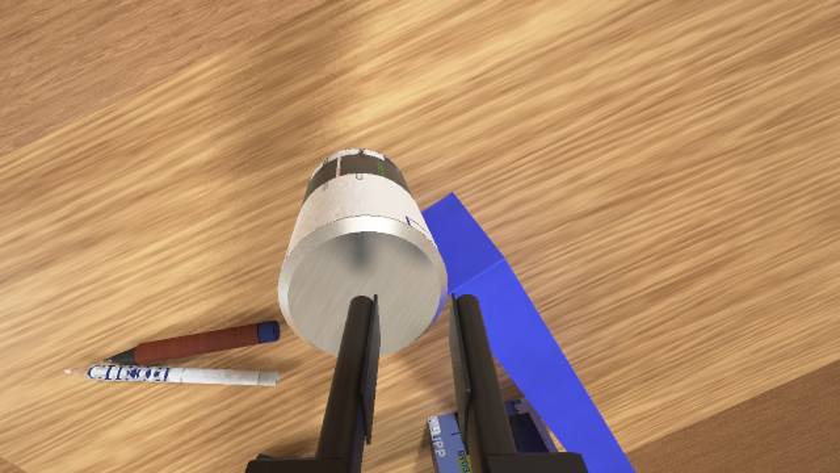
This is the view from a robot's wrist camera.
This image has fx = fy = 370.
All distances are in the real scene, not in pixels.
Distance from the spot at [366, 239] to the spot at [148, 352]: 22.6cm
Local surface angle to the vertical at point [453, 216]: 0°
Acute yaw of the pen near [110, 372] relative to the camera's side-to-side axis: 13°
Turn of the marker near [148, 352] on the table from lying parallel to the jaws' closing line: 5°
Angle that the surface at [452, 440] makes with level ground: 90°
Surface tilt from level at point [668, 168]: 0°
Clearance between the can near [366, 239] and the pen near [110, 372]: 12.8cm
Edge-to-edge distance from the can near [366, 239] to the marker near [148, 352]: 8.1cm
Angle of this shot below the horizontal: 63°
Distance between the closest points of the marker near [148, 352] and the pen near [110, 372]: 0.7cm
